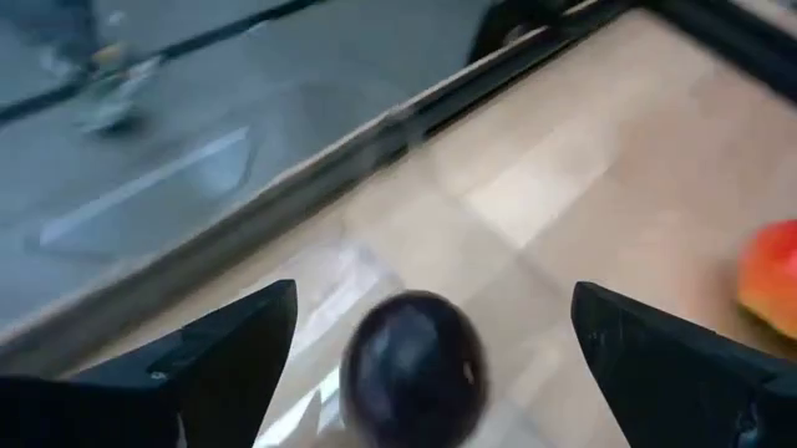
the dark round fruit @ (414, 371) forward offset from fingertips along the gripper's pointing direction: 0.026 meters
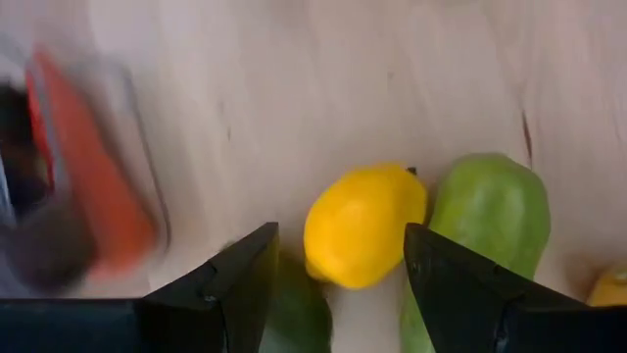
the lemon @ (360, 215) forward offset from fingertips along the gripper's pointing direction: 0.027 meters
